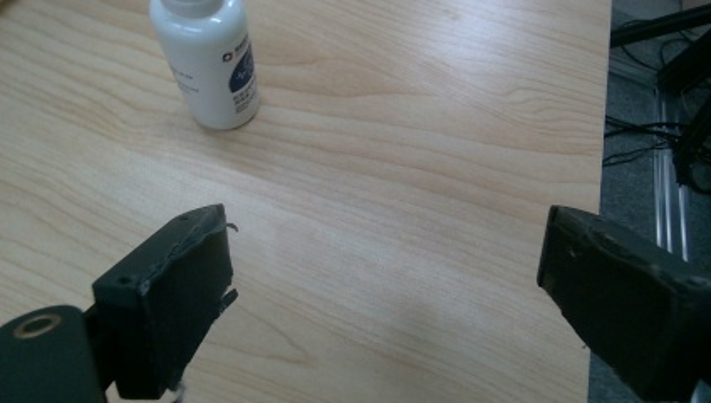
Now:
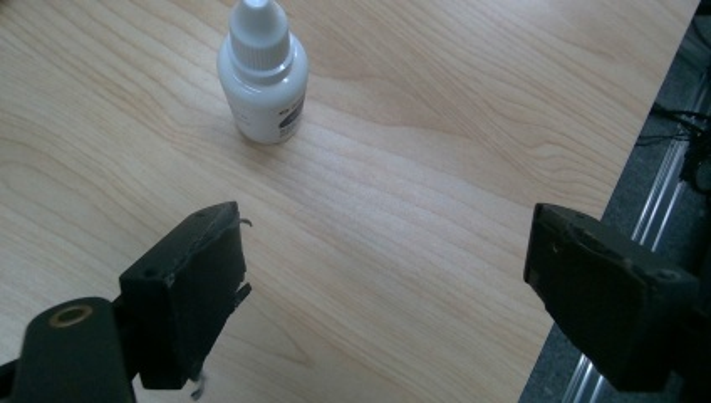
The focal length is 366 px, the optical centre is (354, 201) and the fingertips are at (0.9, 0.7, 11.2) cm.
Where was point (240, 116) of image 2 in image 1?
[185, 79]
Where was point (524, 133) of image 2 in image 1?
[492, 84]
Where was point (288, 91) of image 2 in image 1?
[230, 23]
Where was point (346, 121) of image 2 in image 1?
[306, 99]
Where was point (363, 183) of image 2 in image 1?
[335, 152]
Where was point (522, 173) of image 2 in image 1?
[502, 119]
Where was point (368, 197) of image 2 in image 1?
[344, 165]
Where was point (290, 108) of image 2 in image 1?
[234, 52]
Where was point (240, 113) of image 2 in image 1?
[183, 72]
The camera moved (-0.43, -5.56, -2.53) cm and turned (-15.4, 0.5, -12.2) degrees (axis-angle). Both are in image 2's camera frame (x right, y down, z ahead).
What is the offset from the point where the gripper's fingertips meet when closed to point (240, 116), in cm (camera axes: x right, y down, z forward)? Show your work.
Same point in image 1: (185, 79)
Lens distortion: small
Corrected for the turn = (185, 79) rotated by (15.4, -0.5, 12.2) degrees = (200, -86)
Parallax in y = -86 - 116 = -202 px
Pixels from centre = -86 - 201 = -287 px
Depth = (focal length * move down - pixels from centre * move ahead) / parallax = (366 * (-5.56) - (-287) * (-2.53)) / (-202) = (-2034.96 - 726.11) / (-202) = -2761.07 / (-202) = 13.7 cm
Right of the camera = (x - centre x) * depth / focal length = (240 - 354) * 13.7 / 366 = -4.3 cm
Down from the camera = (y - centre y) * depth / focal length = (116 - 201) * 13.7 / 366 = -3.2 cm
Offset = (right, down, depth) - fingertips = (-4.3, -3.2, 13.7) - (0.9, 0.7, 11.2) = (-5.2, -3.9, 2.5) cm
Would closing now pinch that exact spot? no
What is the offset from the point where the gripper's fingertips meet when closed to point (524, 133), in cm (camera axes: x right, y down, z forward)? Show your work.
Same point in image 1: (492, 84)
Lens distortion: small
Corrected for the turn = (492, 84) rotated by (15.4, -0.5, 12.2) degrees = (540, 2)
Parallax in y = 2 - 133 = -131 px
Pixels from centre = 2 - 201 = -199 px
Depth = (focal length * move down - pixels from centre * move ahead) / parallax = (366 * (-5.56) - (-199) * (-2.53)) / (-131) = (-2034.96 - 503.47) / (-131) = -2538.43 / (-131) = 19.4 cm
Right of the camera = (x - centre x) * depth / focal length = (524 - 354) * 19.4 / 366 = 9.0 cm
Down from the camera = (y - centre y) * depth / focal length = (133 - 201) * 19.4 / 366 = -3.6 cm
Offset = (right, down, depth) - fingertips = (9.0, -3.6, 19.4) - (0.9, 0.7, 11.2) = (8.1, -4.3, 8.2) cm
Would closing now pinch that exact spot? no
